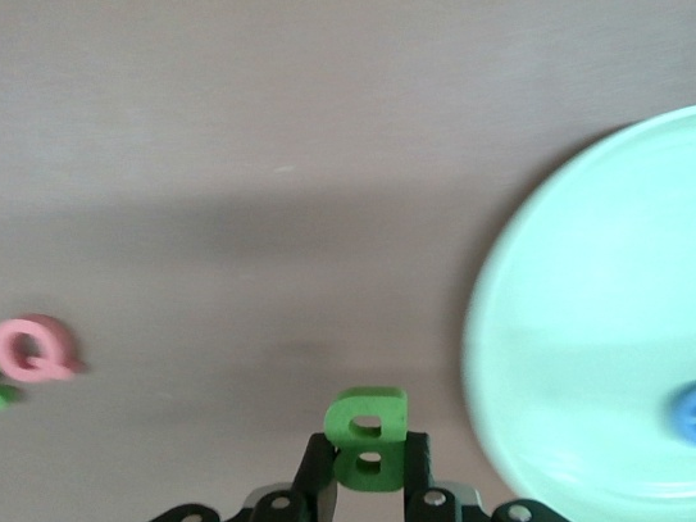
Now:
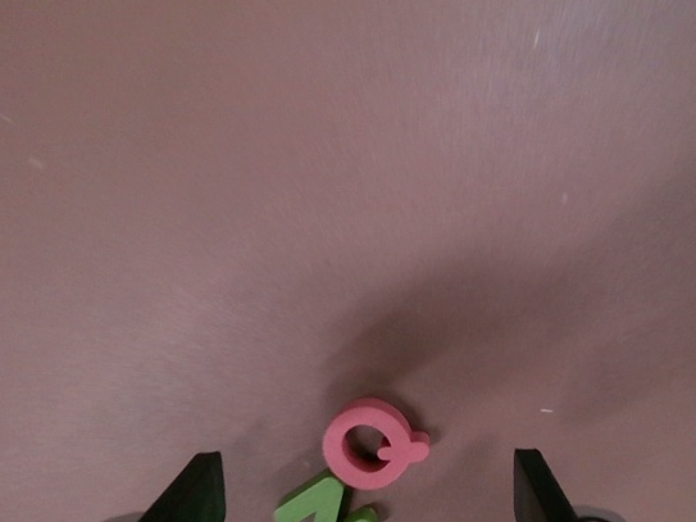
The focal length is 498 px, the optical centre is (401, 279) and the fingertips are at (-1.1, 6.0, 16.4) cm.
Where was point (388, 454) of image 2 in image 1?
[38, 363]
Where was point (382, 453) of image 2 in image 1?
[34, 360]
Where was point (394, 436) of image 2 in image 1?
[50, 354]
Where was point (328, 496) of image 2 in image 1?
out of view
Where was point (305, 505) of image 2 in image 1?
out of view
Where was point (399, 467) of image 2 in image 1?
[43, 375]
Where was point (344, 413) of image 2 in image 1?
[19, 320]
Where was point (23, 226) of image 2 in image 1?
out of view
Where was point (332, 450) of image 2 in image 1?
out of view
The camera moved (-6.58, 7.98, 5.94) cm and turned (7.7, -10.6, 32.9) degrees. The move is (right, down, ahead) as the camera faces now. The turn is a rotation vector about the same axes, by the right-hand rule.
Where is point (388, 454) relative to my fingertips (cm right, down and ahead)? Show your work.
In image 1: (38, 363)
Lens distortion: small
Corrected for the turn = (38, 363) rotated by (-7.7, 10.6, -32.9) degrees = (257, 573)
Disparity in x = 257 - 388 = -131 px
Pixels from centre = 257 - 401 = -144 px
Depth = (focal length · move right - pixels from centre · move ahead) / disparity = (498 · (-6.58) - (-144) · 5.94) / (-131) = (-3276.84 - (-855.36)) / (-131) = -2421.48 / (-131) = 18.5 cm
Right of the camera = (x - centre x) · depth / focal length = (388 - 401) · 18.5 / 498 = -0.5 cm
Down from the camera = (y - centre y) · depth / focal length = (454 - 279) · 18.5 / 498 = 6.5 cm
Offset = (right, down, depth) - fingertips = (-0.5, 6.5, 18.5) - (-1.1, 6.0, 16.4) = (0.6, 0.5, 2.1) cm
Between the fingers? no
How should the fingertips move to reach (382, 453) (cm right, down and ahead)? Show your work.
In image 1: (34, 360)
Lens distortion: small
Corrected for the turn = (34, 360) rotated by (-7.7, 10.6, -32.9) degrees = (253, 572)
Disparity in x = 253 - 382 = -129 px
Pixels from centre = 253 - 401 = -148 px
Depth = (focal length · move right - pixels from centre · move ahead) / disparity = (498 · (-6.58) - (-148) · 5.94) / (-129) = (-3276.84 - (-879.12)) / (-129) = -2397.72 / (-129) = 18.6 cm
Right of the camera = (x - centre x) · depth / focal length = (382 - 401) · 18.6 / 498 = -0.7 cm
Down from the camera = (y - centre y) · depth / focal length = (453 - 279) · 18.6 / 498 = 6.5 cm
Offset = (right, down, depth) - fingertips = (-0.7, 6.5, 18.6) - (-1.1, 6.0, 16.4) = (0.4, 0.5, 2.2) cm
Between the fingers? no
